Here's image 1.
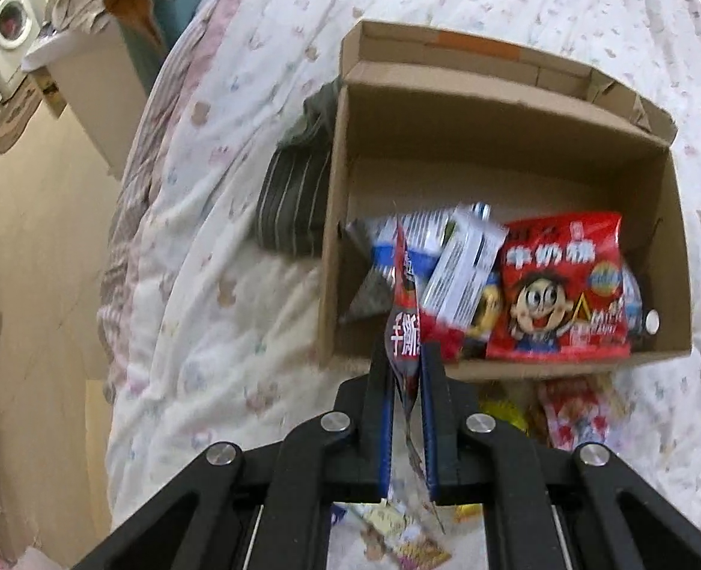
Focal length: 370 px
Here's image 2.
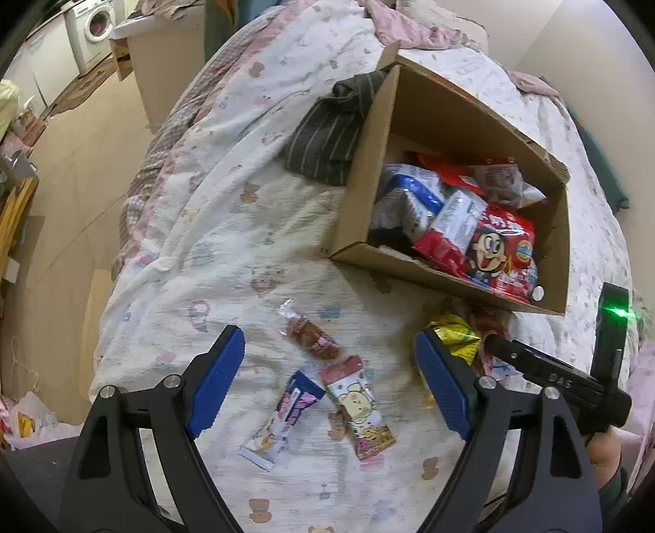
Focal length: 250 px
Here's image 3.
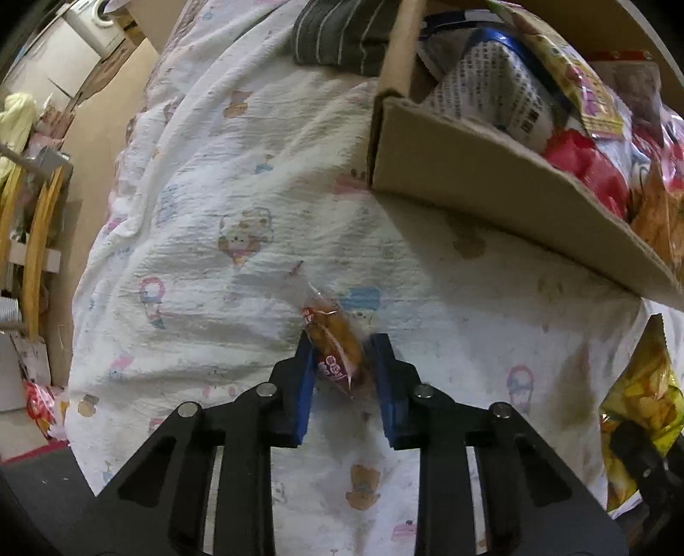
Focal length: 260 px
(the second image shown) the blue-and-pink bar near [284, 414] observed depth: 17.1cm
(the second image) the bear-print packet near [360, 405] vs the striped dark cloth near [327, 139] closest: the bear-print packet
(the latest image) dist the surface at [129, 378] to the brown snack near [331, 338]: 13.0cm
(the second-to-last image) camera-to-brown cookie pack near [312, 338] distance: 19.6cm
